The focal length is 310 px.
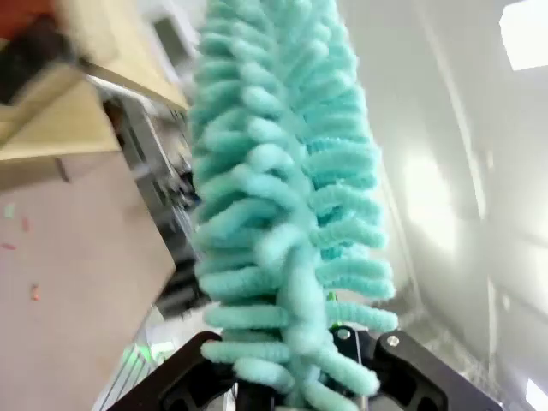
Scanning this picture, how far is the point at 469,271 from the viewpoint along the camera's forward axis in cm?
236.8

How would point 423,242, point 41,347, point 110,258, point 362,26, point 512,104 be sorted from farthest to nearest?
point 423,242 > point 362,26 > point 512,104 > point 110,258 > point 41,347

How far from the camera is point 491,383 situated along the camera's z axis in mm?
2295

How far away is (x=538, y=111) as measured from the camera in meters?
1.211

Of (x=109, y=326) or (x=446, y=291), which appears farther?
(x=446, y=291)

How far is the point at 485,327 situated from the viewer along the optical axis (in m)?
2.292

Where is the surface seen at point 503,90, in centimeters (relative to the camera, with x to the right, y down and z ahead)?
(135.3, -77.8, 141.1)

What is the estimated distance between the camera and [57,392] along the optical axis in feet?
1.109

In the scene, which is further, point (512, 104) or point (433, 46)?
point (433, 46)

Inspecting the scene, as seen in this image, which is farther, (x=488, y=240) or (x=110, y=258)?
(x=488, y=240)

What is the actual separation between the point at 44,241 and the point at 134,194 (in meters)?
0.564

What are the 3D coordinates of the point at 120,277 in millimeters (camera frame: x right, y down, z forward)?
(-404, 150, 704)

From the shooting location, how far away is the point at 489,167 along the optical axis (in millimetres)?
1778

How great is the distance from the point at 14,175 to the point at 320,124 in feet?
2.052

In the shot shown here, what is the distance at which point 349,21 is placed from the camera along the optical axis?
259.2cm

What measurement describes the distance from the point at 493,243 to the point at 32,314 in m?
2.570

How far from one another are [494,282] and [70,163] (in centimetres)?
275.0

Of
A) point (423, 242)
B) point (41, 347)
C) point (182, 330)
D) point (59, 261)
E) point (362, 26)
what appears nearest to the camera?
point (41, 347)

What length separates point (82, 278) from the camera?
1.810ft

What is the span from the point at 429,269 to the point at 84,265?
3.288 meters

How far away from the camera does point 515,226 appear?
66.48 inches

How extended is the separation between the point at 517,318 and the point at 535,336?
23.4 cm

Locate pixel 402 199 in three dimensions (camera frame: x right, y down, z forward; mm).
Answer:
(1330, -214, 3176)
